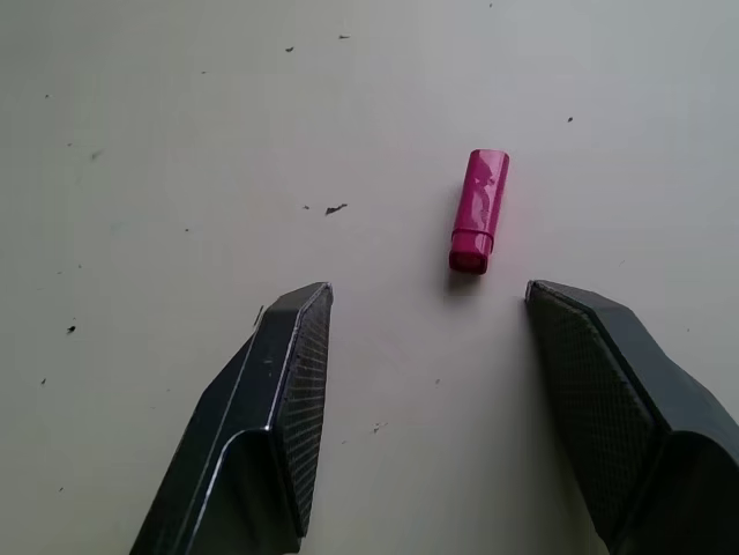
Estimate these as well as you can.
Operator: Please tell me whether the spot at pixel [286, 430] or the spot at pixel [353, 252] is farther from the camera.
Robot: The spot at pixel [353, 252].
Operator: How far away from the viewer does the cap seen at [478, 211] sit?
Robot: 0.10 m.
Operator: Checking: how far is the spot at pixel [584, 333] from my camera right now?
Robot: 0.07 m.
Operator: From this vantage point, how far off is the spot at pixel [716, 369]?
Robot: 0.09 m.
